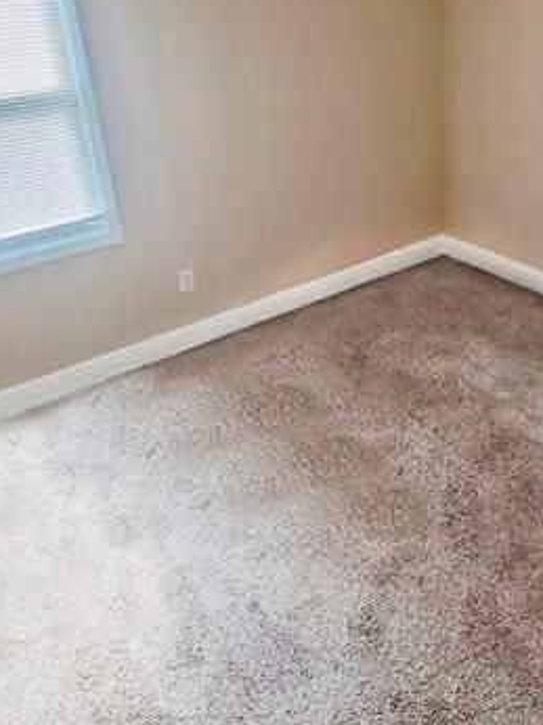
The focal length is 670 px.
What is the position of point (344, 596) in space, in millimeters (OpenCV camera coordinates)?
(232, 656, 2057)

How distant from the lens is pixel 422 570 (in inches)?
82.1

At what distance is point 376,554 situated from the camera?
85.0 inches

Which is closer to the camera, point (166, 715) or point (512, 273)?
point (166, 715)

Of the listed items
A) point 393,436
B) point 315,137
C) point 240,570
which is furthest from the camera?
point 315,137

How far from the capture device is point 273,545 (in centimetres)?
225

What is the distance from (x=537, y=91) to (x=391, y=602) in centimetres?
247

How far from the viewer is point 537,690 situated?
1.73 meters

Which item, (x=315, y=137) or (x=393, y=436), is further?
(x=315, y=137)

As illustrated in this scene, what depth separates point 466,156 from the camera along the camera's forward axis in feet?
11.9

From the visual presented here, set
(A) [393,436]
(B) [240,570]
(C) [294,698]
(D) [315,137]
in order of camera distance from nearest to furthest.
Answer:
(C) [294,698] < (B) [240,570] < (A) [393,436] < (D) [315,137]

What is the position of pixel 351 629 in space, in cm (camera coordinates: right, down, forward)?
(24, 71, 196)

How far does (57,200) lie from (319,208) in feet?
4.33

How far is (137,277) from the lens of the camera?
3156 mm

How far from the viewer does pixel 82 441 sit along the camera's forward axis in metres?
2.84

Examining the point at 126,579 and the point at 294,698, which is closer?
the point at 294,698

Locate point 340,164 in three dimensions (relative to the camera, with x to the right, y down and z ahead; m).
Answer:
(0.38, -1.08, 3.45)

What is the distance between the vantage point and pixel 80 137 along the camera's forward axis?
2.79 m

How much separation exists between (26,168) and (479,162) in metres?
2.33

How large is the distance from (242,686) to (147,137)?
2.13 m

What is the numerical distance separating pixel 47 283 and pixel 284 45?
1527 millimetres

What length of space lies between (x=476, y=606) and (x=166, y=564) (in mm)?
947

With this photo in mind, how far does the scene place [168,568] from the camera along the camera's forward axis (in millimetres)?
2238
